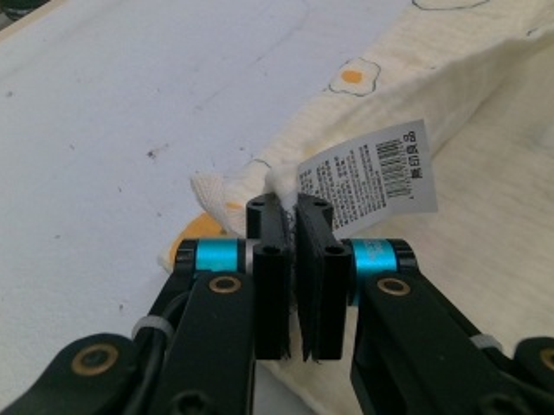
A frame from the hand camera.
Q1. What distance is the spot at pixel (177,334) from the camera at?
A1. roughly 5.7 cm

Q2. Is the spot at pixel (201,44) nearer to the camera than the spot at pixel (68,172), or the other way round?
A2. the spot at pixel (68,172)

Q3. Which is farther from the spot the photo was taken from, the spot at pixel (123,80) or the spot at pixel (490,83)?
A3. the spot at pixel (123,80)

